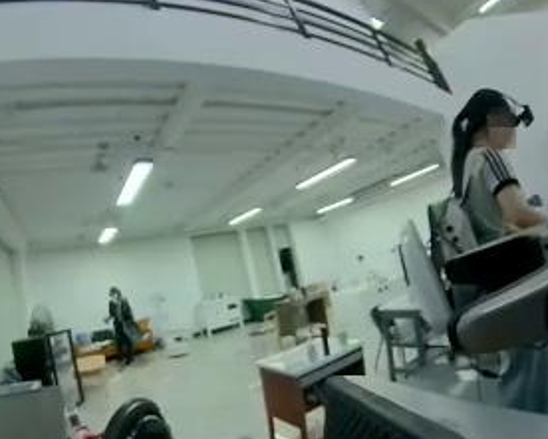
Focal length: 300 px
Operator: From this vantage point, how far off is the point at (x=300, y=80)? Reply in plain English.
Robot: Depth: 2.35 m.
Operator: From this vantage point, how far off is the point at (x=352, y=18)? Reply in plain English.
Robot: Depth: 3.69 m.
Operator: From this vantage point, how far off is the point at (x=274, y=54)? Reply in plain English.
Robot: Depth: 2.21 m.
